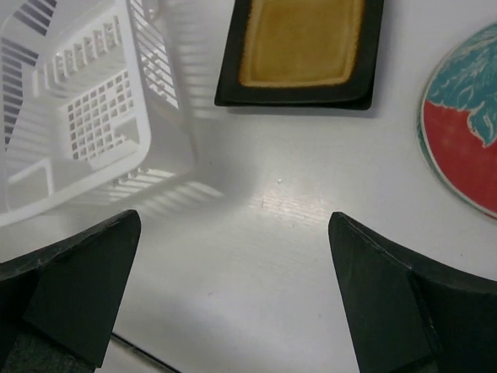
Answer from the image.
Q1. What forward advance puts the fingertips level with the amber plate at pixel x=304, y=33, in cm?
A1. Looks like 34.3 centimeters.

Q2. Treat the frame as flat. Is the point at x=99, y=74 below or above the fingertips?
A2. In the frame, the point at x=99, y=74 is above the fingertips.

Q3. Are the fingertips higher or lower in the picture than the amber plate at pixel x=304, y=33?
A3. In the picture, the fingertips appear lower than the amber plate at pixel x=304, y=33.

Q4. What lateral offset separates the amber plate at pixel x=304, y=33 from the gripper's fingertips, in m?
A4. Estimate: 0.081 meters right.

